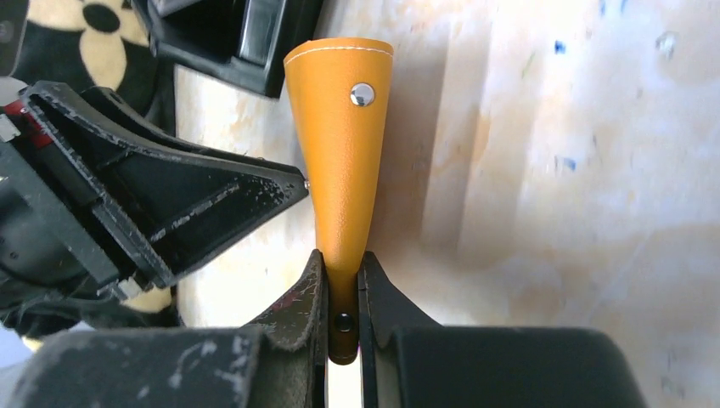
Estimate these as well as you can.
the card holder at (342,153) distance from lens (centimetres):
11.1
depth reading for the surface at (174,229) (centimetres):
17.9
the silver snap stud at (362,94) z distance from camera (centimetres):
10.8
